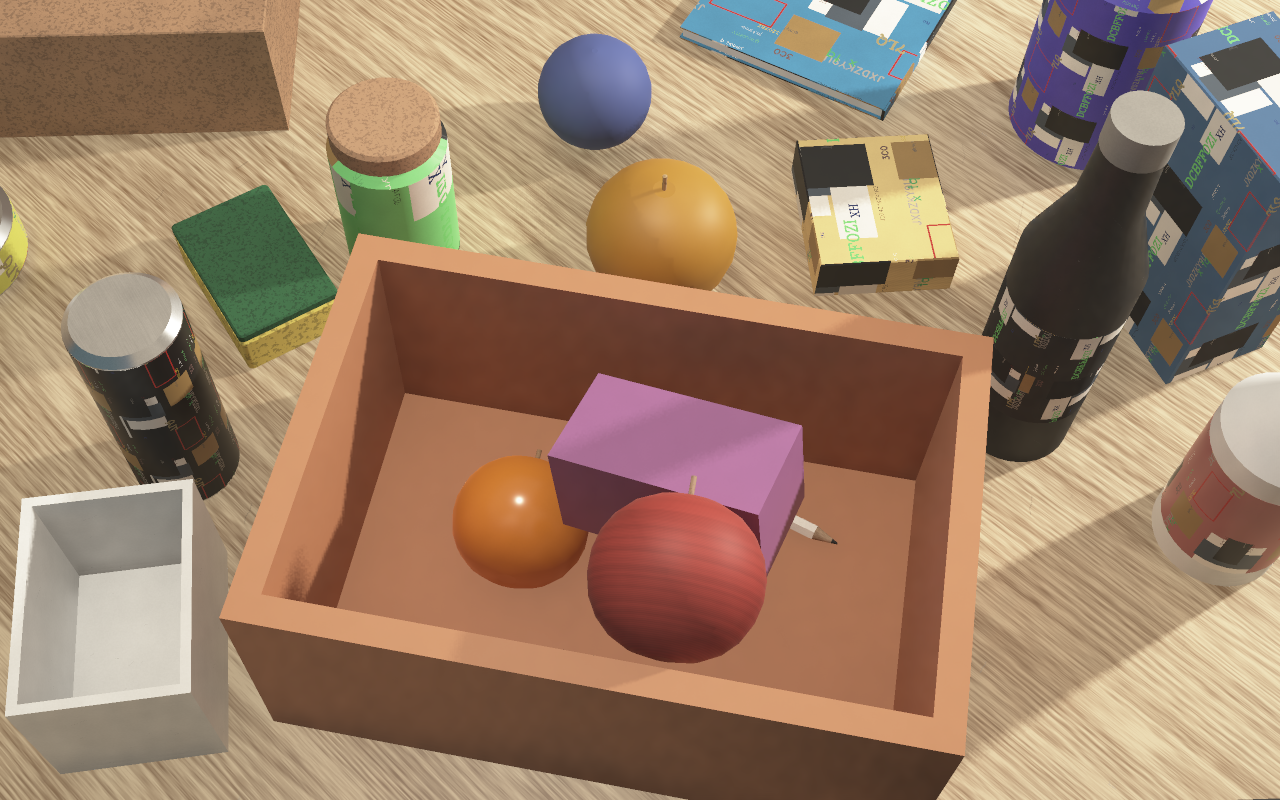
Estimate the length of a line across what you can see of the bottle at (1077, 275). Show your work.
Real size: about 5.9 cm
Edges: (1017, 244), (1134, 305)
Size in pixels = sqrt((1134 - 1017)^2 + (305 - 244)^2) = 132 px
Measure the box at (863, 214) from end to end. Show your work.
Real size: about 8.2 cm
Edges: (800, 218), (946, 210)
Size in pixels = sqrt((946 - 800)^2 + (218 - 210)^2) = 146 px
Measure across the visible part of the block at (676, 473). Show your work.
Real size: about 11.4 cm
Edges: (555, 442), (799, 505)
Size in pixels = sqrt((799 - 555)^2 + (505 - 442)^2) = 252 px
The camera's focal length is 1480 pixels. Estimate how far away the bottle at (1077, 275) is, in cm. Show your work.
Depth = focal length * real size / size in pixels = 1480 * 5.9 / 132 = 66.2 cm
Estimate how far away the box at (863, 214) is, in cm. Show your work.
Depth = focal length * real size / size in pixels = 1480 * 8.2 / 146 = 83.1 cm
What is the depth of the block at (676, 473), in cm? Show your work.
Depth = focal length * real size / size in pixels = 1480 * 11.4 / 252 = 67.0 cm
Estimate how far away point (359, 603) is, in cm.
72.8
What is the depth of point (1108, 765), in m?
0.698
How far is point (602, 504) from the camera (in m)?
0.666
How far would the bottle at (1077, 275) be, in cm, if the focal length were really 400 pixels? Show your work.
Depth = focal length * real size / size in pixels = 400 * 5.9 / 132 = 17.9 cm
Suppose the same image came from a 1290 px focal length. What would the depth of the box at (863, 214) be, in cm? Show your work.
Depth = focal length * real size / size in pixels = 1290 * 8.2 / 146 = 72.5 cm
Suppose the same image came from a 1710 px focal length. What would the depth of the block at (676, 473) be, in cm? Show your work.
Depth = focal length * real size / size in pixels = 1710 * 11.4 / 252 = 77.4 cm
